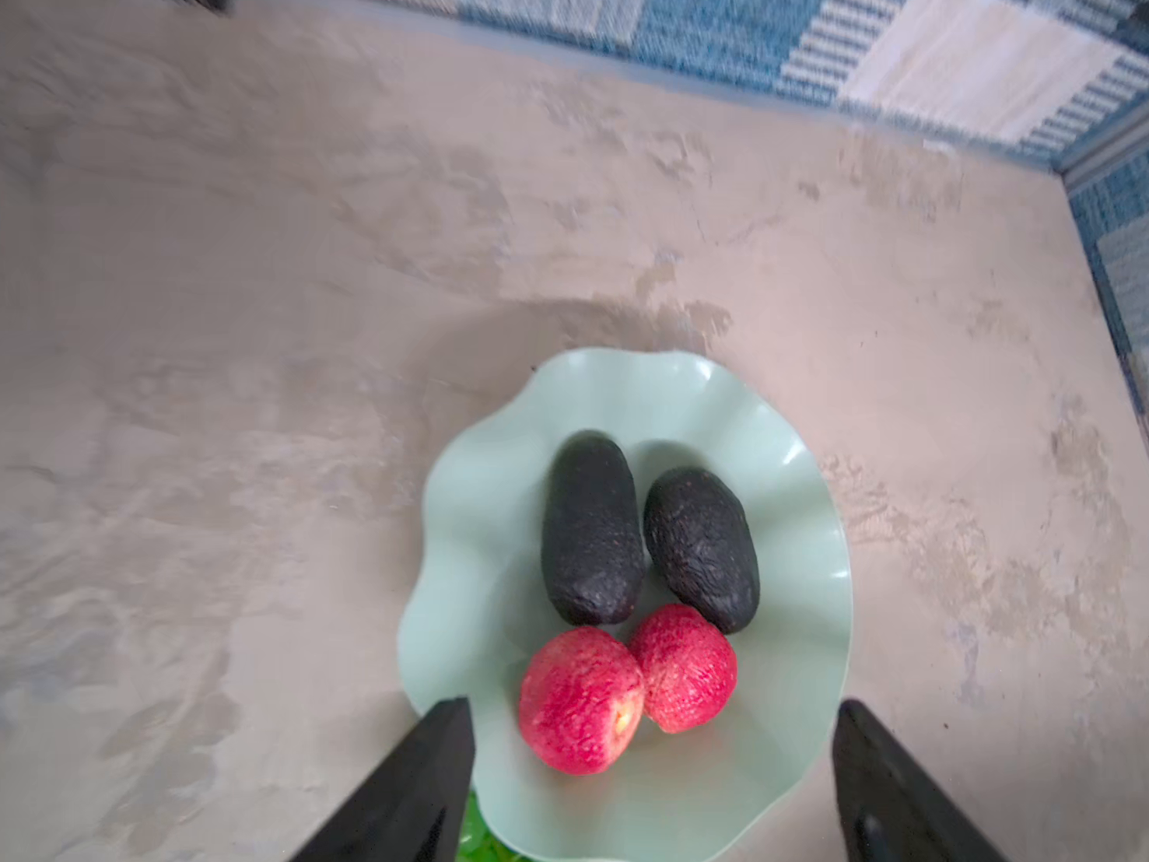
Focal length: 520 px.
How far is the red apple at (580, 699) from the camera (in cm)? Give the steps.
Physical size: about 5.3 cm
Edges: (524, 675), (637, 725)
Apparent size = sqrt((637 - 524)^2 + (725 - 675)^2) = 124 px
Depth = focal length * physical size / apparent size = 520 * 5.3 / 124 = 22.2 cm
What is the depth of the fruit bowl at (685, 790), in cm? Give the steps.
Physical size: about 22.3 cm
Edges: (415, 587), (850, 630)
Apparent size = sqrt((850 - 415)^2 + (630 - 587)^2) = 437 px
Depth = focal length * physical size / apparent size = 520 * 22.3 / 437 = 26.5 cm
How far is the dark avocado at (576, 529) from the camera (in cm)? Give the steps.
Physical size: about 5.0 cm
Edges: (542, 532), (639, 524)
Apparent size = sqrt((639 - 542)^2 + (532 - 524)^2) = 97 px
Depth = focal length * physical size / apparent size = 520 * 5.0 / 97 = 26.8 cm
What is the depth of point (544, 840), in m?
0.21
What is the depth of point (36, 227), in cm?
25.2
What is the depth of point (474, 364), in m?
0.31
